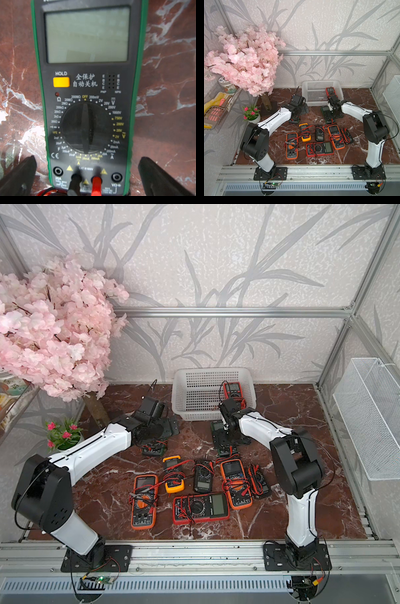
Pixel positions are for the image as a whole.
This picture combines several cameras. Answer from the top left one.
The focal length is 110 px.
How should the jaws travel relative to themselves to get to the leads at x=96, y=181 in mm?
right 8, down 19 and back 5
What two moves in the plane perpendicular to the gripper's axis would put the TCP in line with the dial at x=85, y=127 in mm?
left 1 and up 27
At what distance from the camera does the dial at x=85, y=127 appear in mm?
92
